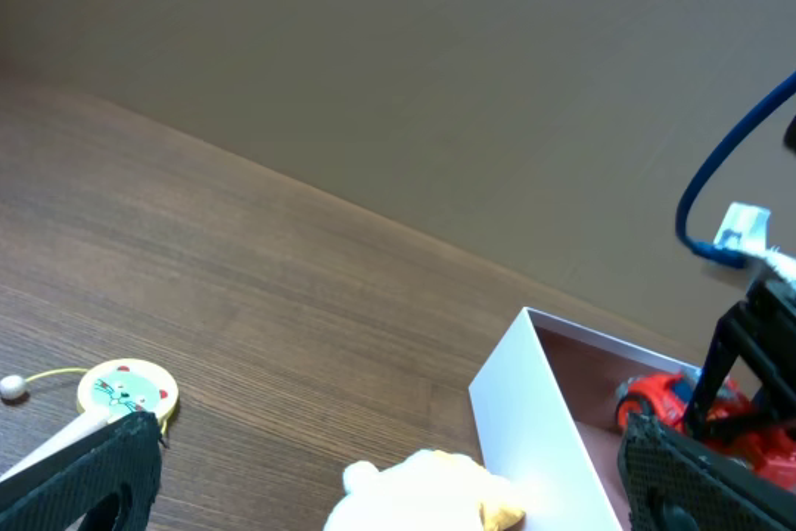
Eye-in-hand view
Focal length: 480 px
1. What lateral offset separates the box at x=525, y=398 from the gripper's fingertips? Use centimetres.
8.4 centimetres right
2. How far would the fingers have to move in a straight line to touch the car at x=658, y=401? Use centimetres.
30.0 centimetres
3. What forward advance puts the fingertips level with the box at x=525, y=398? Use centimetres.
16.7 centimetres
